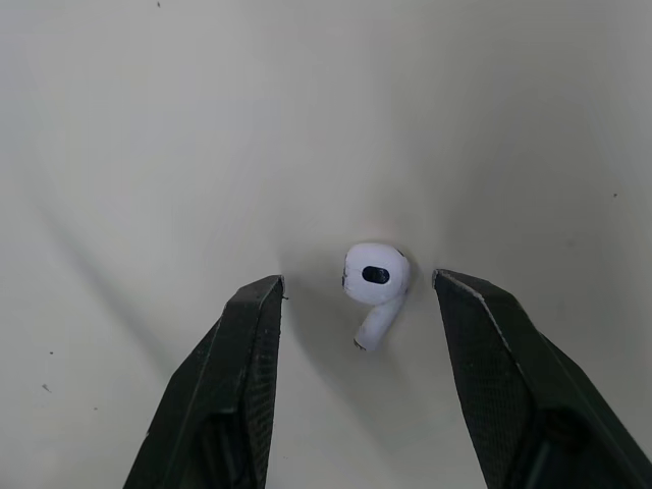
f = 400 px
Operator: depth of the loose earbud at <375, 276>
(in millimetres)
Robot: 98 millimetres
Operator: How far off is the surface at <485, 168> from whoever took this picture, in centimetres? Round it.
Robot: 9 centimetres
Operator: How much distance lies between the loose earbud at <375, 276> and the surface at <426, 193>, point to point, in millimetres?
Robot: 23 millimetres
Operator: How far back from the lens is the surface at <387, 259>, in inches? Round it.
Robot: 4 inches
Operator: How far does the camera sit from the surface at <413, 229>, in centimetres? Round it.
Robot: 10 centimetres
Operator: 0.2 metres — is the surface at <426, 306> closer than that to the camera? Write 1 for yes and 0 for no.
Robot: 1
